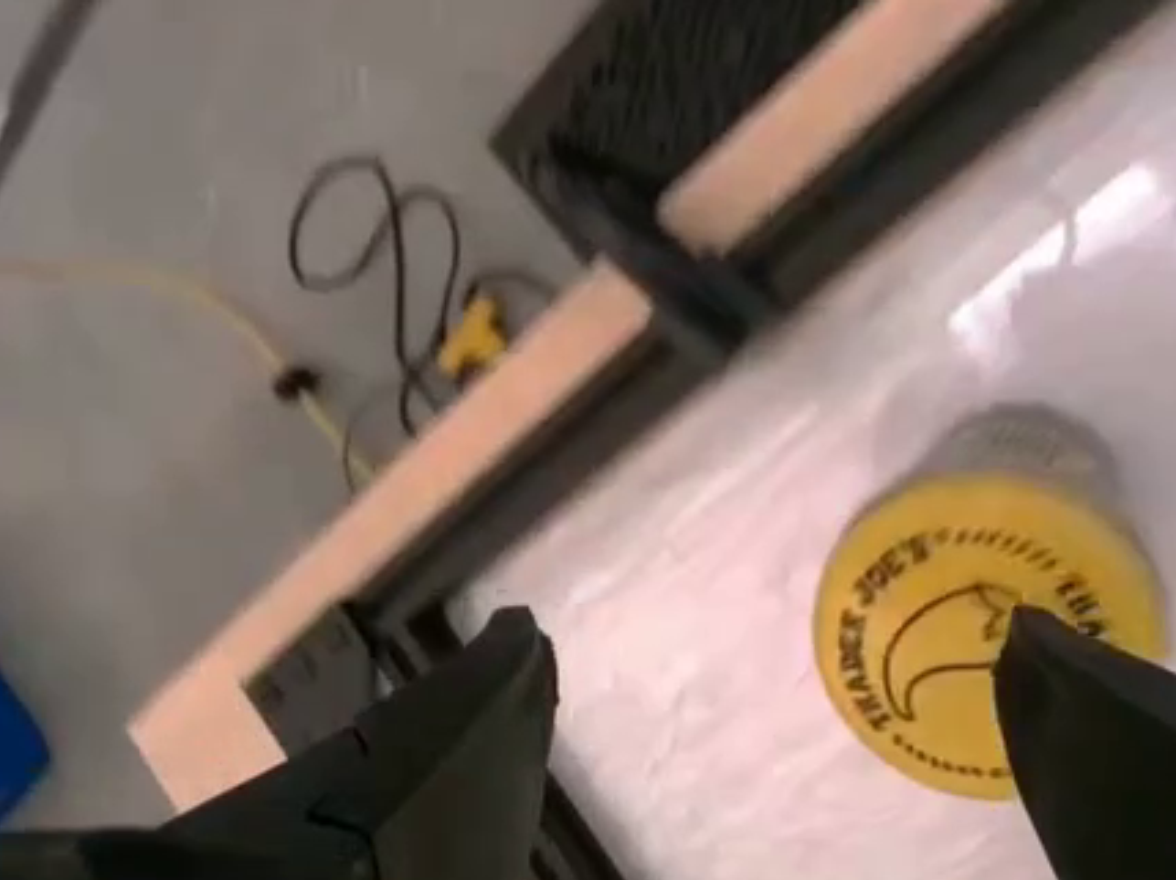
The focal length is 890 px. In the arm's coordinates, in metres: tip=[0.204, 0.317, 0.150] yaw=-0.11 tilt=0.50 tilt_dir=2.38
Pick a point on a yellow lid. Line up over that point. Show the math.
Yellow lid: at (971, 546)
Where the gripper would land: (822, 624)
Offset right in the image ≈ 0.021 m
Offset up in the image ≈ 0.012 m
Image right, in the arm's axes = (cos(yaw), sin(yaw)) = (cos(-0.11), sin(-0.11)) = (0.994, -0.110)
Image up, in the arm's axes = (-sin(yaw), cos(yaw)) = (0.110, 0.994)
Move = offset right × image right + offset up × image up = 0.021 × (0.994, -0.110) + 0.012 × (0.110, 0.994) = (0.022, 0.010) m
Target = tip + move = (0.204, 0.317) + (0.022, 0.010) = (0.226, 0.327) m
Distance to move = √(0.022² + 0.010²) = 0.024 m
Lined up to begin with (within 0.02 m)? 0.024 ≥ 0.02, so no
